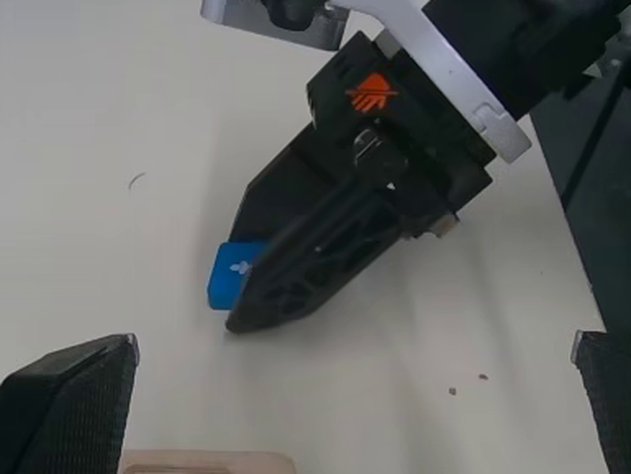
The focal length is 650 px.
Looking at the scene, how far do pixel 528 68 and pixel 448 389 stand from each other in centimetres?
10.3

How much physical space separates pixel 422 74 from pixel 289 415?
112 millimetres

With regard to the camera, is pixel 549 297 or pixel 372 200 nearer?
pixel 372 200

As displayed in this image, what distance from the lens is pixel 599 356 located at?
0.096m

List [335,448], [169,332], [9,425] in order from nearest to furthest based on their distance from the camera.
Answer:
[9,425] → [335,448] → [169,332]

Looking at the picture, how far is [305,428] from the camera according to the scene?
202 mm

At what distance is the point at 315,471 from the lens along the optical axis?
190 millimetres

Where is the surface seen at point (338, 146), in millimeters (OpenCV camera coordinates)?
(7, -27, 201)

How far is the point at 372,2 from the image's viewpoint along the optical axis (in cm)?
17.3

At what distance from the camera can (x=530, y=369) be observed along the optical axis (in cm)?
21.8

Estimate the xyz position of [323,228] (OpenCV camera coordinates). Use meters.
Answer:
(0.002, -0.002, 0.204)

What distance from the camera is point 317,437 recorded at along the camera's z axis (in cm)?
19.9

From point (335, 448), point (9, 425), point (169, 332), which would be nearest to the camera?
point (9, 425)

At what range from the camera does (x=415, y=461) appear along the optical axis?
0.191 m

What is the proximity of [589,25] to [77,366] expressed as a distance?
163 mm

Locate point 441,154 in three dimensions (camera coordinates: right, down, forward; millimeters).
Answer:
(37, -24, 193)

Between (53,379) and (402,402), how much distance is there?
0.497 feet

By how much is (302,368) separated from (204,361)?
0.115 feet

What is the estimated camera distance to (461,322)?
0.237 meters

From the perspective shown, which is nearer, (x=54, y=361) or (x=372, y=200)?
(x=54, y=361)

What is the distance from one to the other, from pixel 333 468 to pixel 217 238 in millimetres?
123

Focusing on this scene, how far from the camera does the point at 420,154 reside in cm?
19.4

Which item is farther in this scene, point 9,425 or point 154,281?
point 154,281
